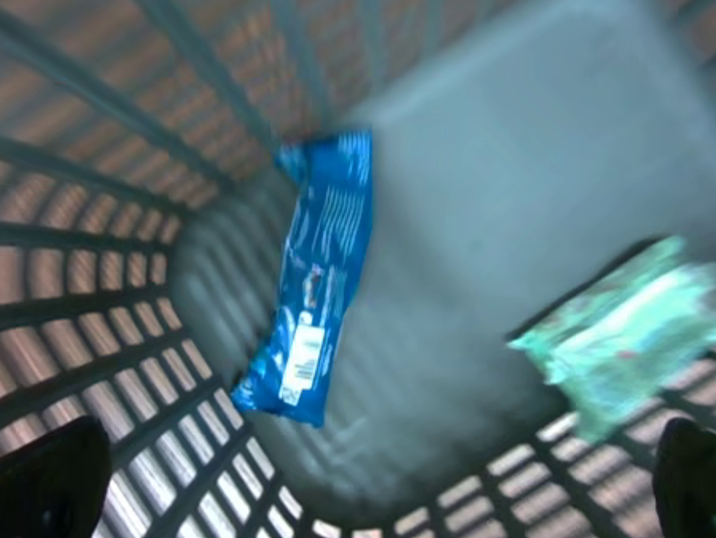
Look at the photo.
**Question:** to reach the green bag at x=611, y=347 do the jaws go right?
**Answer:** yes

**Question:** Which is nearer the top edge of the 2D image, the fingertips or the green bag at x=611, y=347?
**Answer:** the green bag at x=611, y=347

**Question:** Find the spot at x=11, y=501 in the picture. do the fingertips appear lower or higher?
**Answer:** higher

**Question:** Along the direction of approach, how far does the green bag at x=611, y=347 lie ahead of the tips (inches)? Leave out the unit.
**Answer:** 6.9

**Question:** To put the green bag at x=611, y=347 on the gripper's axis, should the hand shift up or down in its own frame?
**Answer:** down

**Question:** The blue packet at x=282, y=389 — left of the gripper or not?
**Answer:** yes

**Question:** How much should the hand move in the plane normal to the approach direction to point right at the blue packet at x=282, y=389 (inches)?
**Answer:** left: 2.2, down: 5.2

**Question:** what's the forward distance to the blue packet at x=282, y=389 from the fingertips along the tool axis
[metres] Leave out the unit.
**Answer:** 0.175

